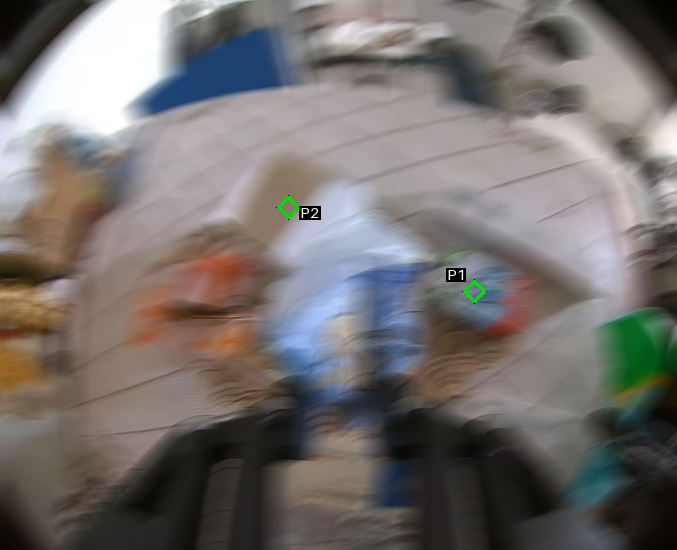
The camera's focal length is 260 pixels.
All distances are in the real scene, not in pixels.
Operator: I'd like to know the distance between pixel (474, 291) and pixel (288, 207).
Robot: around 16.8 cm
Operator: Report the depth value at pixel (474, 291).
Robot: around 20.3 cm
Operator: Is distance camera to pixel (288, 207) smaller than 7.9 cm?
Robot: no
